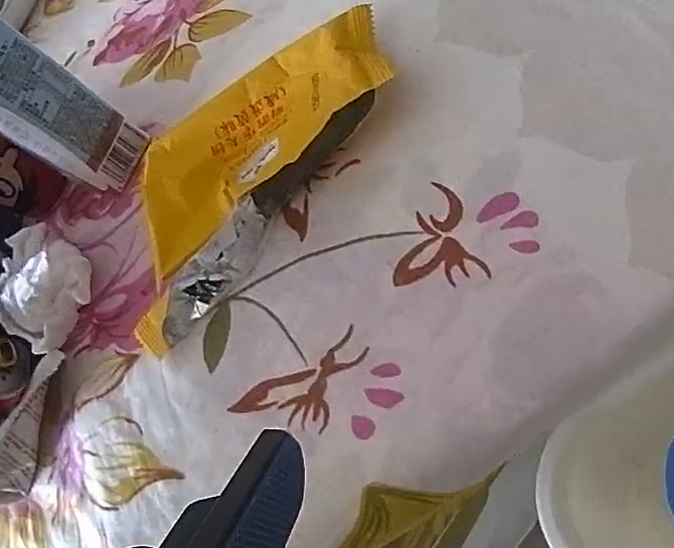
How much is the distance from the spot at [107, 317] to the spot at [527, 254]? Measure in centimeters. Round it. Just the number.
19
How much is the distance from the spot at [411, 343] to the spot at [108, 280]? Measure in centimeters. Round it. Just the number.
16
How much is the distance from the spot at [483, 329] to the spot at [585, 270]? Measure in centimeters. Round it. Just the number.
4
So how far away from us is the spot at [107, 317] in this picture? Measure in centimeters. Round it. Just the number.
27
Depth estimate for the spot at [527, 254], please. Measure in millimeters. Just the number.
184
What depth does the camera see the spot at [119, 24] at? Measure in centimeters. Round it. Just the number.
36
